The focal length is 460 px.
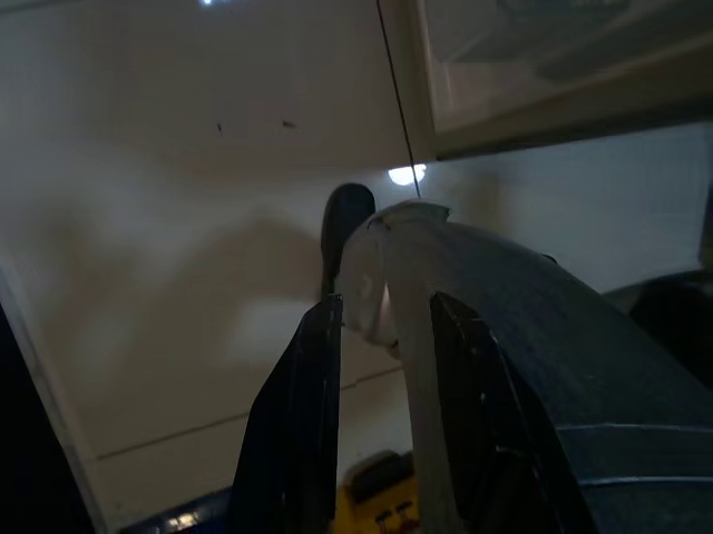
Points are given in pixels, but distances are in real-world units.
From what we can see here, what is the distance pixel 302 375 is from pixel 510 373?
0.125 feet

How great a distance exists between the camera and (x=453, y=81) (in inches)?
23.52

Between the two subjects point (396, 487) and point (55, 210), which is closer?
point (55, 210)

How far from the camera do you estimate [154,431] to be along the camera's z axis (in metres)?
0.62

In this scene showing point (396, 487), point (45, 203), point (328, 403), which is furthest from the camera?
point (396, 487)

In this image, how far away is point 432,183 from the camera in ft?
2.06

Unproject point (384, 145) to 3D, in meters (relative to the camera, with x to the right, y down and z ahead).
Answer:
(0.033, -0.161, 0.606)

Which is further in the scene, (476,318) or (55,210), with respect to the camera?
(55,210)

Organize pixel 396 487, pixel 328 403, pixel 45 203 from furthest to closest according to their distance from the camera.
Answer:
pixel 396 487 > pixel 45 203 > pixel 328 403

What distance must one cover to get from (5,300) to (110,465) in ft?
0.83

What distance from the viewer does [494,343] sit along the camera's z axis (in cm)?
9.0

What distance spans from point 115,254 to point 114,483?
0.32 metres

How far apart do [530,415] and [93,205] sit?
599mm

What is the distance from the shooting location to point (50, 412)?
58.6 centimetres

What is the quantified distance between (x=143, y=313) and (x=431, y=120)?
454 mm

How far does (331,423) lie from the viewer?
3.06 inches

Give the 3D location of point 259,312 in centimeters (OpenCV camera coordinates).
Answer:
(-13.6, 6.2, 61.0)

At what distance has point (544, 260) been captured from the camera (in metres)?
0.19

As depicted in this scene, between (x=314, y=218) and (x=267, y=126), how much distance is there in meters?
0.13

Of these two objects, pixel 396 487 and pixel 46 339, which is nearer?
pixel 46 339

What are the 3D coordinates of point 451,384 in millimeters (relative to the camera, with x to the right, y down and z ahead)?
(18, 24, 92)

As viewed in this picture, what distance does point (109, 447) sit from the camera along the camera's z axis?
23.90 inches

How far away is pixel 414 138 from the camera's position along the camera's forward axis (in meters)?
0.61
